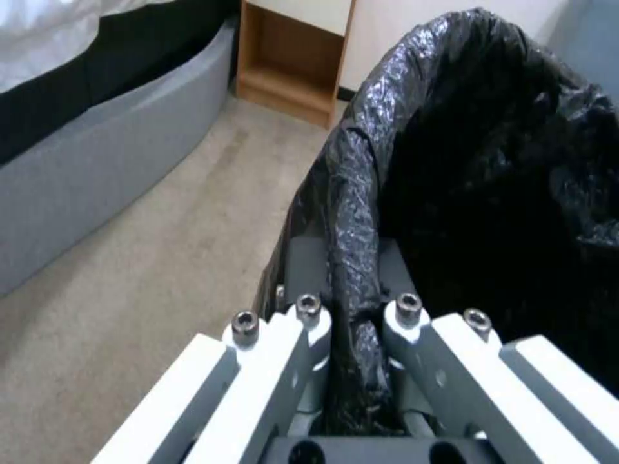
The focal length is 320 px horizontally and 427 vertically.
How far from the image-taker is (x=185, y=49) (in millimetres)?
890

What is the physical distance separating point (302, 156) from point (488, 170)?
93.1 cm

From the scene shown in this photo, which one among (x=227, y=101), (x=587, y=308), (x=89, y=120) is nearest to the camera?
(x=587, y=308)

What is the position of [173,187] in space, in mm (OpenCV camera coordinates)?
(-362, -85, 831)

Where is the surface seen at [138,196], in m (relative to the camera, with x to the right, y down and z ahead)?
(-0.423, -0.064, 0.768)

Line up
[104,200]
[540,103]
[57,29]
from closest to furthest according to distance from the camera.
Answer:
[540,103]
[57,29]
[104,200]

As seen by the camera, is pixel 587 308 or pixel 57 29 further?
pixel 57 29

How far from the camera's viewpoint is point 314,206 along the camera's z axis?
12.0 centimetres

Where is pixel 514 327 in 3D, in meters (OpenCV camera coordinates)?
(0.147, 0.053, 0.227)

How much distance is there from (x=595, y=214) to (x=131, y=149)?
787mm

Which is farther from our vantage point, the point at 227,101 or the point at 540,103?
the point at 227,101

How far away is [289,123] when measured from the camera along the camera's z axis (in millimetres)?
1245

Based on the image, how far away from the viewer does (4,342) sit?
49.4 cm

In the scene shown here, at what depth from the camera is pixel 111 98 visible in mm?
662

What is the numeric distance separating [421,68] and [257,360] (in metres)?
0.114

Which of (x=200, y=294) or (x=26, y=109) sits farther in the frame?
(x=200, y=294)

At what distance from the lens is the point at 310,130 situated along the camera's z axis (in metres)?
1.251

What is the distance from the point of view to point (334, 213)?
106mm

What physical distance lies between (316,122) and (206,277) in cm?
77.9

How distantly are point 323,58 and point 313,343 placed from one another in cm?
151.0

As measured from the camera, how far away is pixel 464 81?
0.524 ft

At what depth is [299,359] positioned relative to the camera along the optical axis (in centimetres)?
8.1

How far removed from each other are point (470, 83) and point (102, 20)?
681 mm
